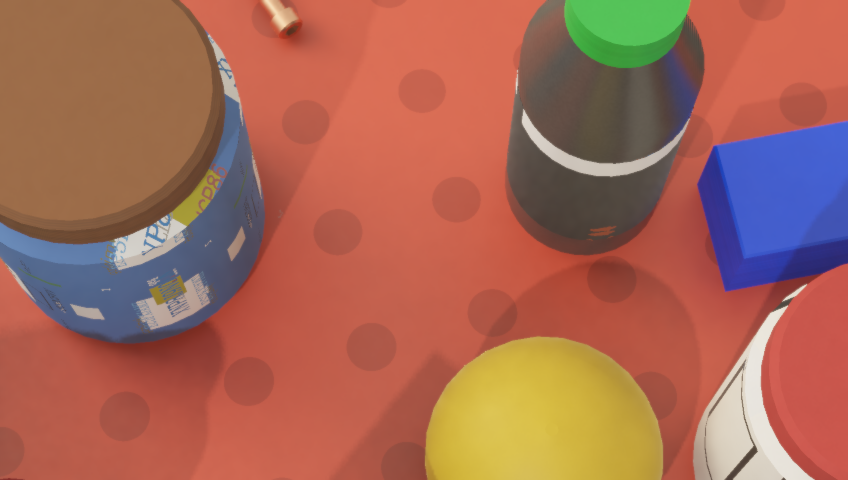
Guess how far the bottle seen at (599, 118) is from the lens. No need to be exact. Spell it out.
Eighteen inches.
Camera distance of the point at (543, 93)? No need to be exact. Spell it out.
Eighteen inches.
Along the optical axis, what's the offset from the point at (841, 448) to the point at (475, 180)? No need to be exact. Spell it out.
Six inches.
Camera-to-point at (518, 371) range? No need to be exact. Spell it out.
Eighteen inches.
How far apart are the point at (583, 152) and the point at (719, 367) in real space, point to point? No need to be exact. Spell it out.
Four inches.
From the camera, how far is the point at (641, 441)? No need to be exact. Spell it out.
Eighteen inches.
